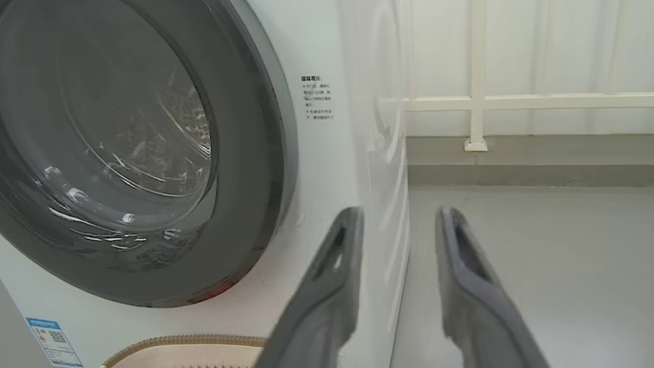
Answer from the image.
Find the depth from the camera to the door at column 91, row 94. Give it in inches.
22.9 in
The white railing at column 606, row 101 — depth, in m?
1.121 m
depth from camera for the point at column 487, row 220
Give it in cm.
103.8 cm
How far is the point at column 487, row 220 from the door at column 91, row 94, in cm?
88.3 cm
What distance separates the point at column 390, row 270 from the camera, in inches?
25.1 in
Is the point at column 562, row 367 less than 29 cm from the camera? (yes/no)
no
